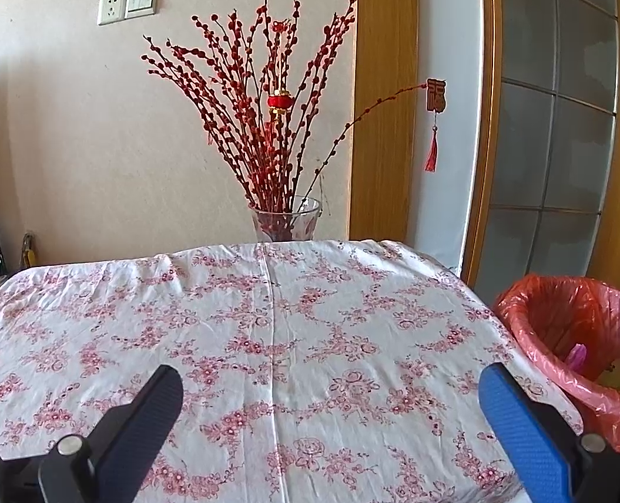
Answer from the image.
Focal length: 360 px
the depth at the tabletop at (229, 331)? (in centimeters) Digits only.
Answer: 35.3
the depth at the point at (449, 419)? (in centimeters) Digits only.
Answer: 24.3
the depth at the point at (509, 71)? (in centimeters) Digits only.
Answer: 110.7
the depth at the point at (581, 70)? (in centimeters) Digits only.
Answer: 108.9
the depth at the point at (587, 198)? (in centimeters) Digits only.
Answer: 132.1
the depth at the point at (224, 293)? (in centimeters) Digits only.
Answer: 42.4
